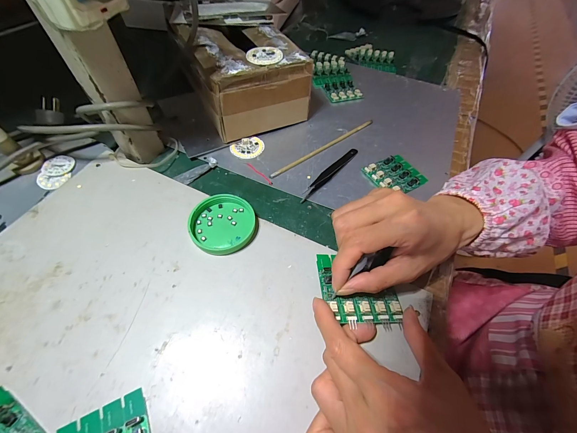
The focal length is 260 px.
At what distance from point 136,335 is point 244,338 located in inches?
3.40

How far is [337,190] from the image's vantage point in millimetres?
310

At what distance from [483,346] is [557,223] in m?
0.170

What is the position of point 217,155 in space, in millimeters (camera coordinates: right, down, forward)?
(-92, -79, 337)

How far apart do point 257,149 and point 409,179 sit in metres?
0.197

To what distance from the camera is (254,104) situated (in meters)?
0.325

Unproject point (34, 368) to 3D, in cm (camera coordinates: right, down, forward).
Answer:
(-19.0, 11.4, 19.5)

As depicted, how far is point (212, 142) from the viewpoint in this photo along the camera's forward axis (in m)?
0.348

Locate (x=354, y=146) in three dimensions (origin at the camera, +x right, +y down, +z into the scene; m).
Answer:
(0.089, -0.094, 0.352)

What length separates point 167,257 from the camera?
248 millimetres

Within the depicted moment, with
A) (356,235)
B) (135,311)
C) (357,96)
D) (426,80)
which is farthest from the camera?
(426,80)

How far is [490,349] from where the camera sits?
1.049 feet

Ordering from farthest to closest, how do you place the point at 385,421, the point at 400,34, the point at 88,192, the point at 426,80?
the point at 400,34 > the point at 426,80 > the point at 88,192 > the point at 385,421

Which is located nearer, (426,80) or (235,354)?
(235,354)

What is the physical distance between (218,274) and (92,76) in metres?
0.215

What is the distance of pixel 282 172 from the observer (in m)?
0.325

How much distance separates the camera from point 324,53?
1.666 feet

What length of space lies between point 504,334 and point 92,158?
0.544 m

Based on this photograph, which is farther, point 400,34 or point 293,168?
point 400,34

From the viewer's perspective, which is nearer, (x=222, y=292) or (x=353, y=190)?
(x=222, y=292)

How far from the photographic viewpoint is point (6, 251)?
24.3 centimetres

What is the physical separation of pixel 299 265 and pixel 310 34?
57.1 centimetres

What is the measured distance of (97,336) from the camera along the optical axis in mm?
207
